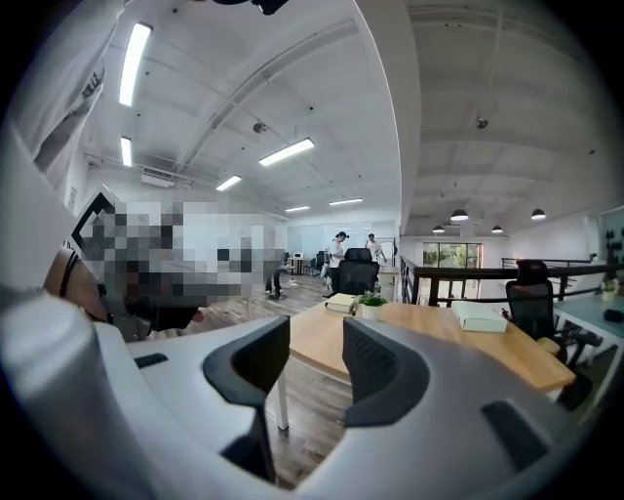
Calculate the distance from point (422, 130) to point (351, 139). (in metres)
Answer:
Roughly 1.561 metres
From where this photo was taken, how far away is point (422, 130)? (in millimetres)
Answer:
Roughly 2137 millimetres
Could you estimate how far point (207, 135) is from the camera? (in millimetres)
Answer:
Roughly 2213 millimetres
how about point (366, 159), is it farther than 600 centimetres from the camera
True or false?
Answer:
False
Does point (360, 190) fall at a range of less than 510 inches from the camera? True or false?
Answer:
True
